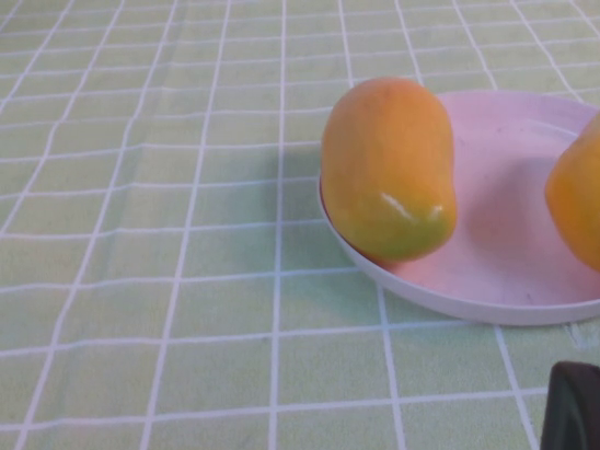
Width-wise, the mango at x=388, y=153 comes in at 6.1 cm.
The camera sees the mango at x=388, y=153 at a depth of 28.8 cm.
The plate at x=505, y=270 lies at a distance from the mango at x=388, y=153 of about 8.0 cm.
